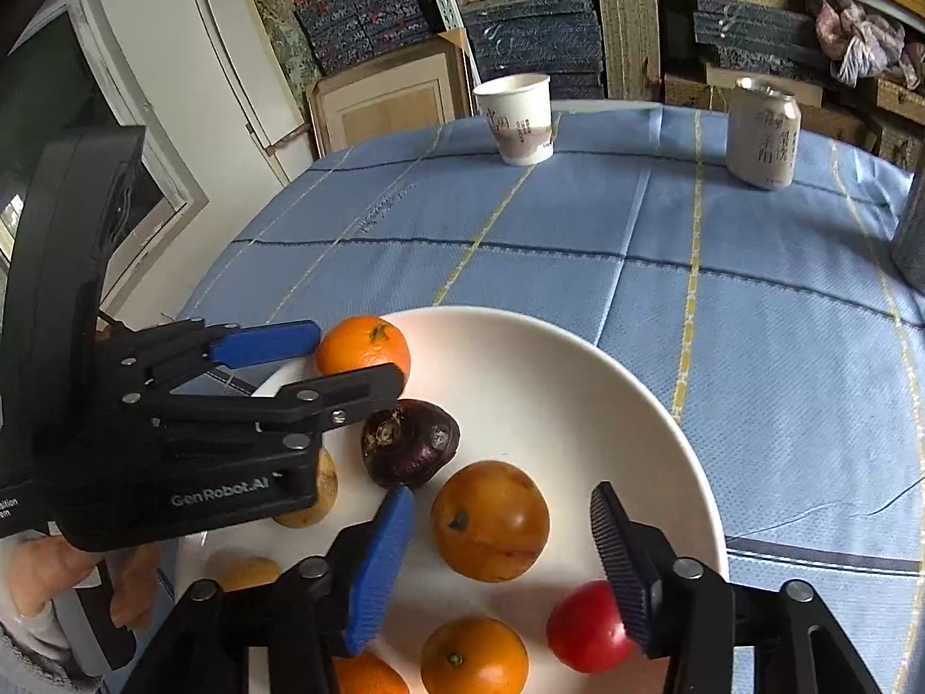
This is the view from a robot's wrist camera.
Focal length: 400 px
is the smooth orange-yellow fruit over 9.4 centimetres wide
Reply YES or NO. NO
For this image, determine the depth of the red tomato. Measure in centimetres. 10.8
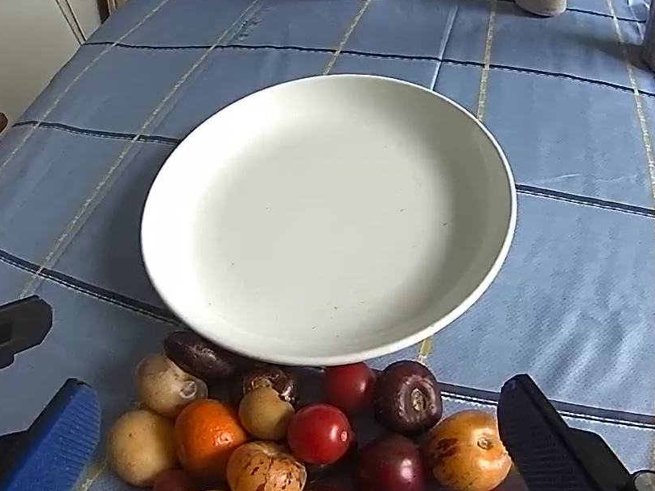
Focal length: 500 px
For this image, determine the depth of the plate. Measure in centimetres. 35.4
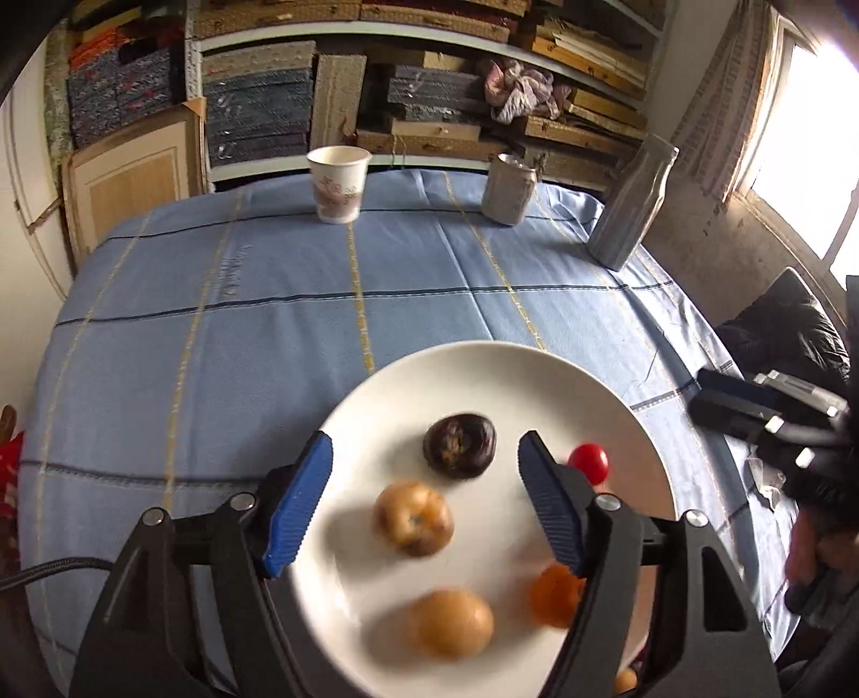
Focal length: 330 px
For this image, determine the depth of the can. Measure in centimetres. 38.7
